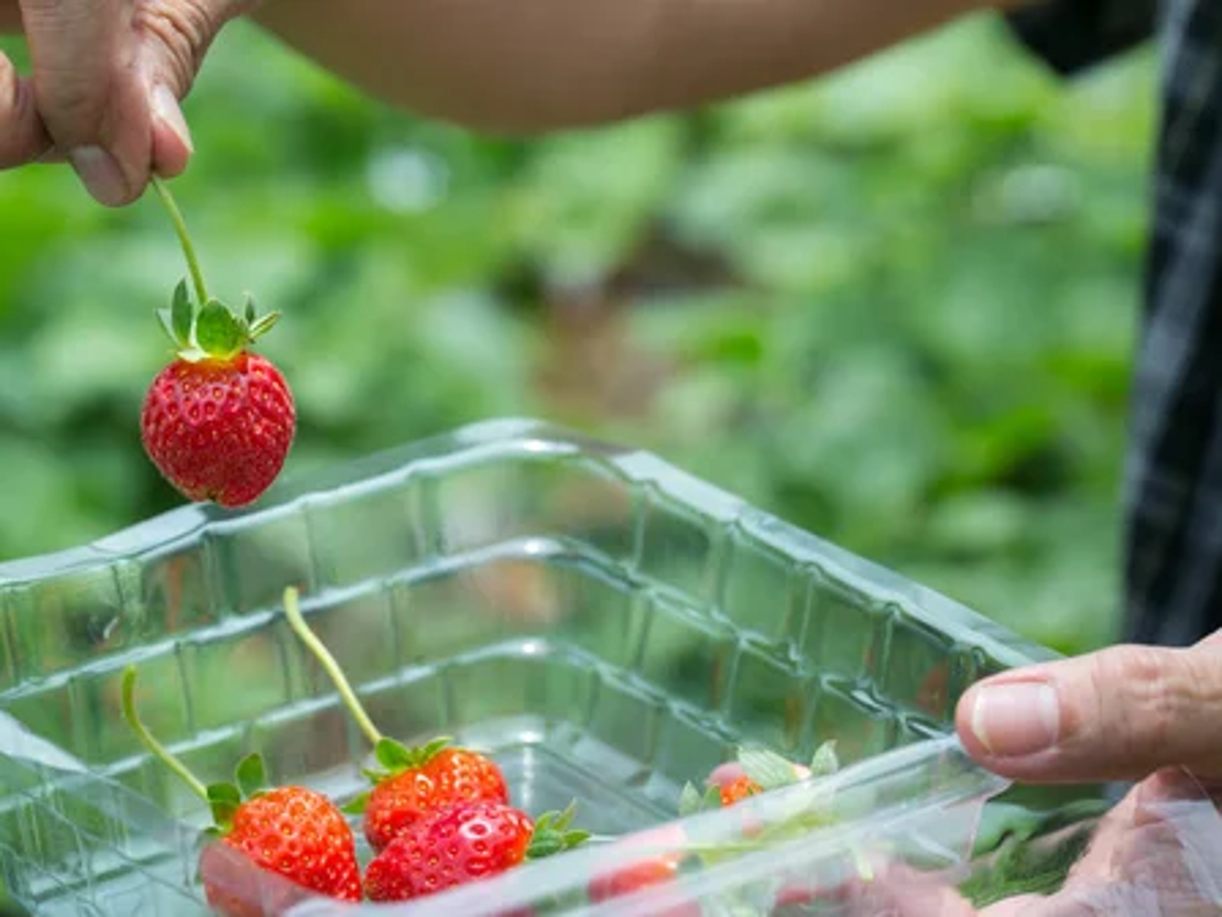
What distance is there between the small strawberry @ (216, 397) and the strawberry stem @ (328, 667)? [millimeters] Format: JSON
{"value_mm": 58}
What distance is there between the ripe strawberry in container @ (263, 839) and the spot at (636, 506)? [millimeters] Format: JSON
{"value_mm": 127}
What distance is there between the spot at (489, 96) and the spot at (443, 547)? [millimeters] Format: JSON
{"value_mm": 152}
ok so the ripe strawberry in container @ (263, 839) and the spot at (443, 547), which one is further away from the camera in this shot
Format: JSON
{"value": "spot at (443, 547)"}
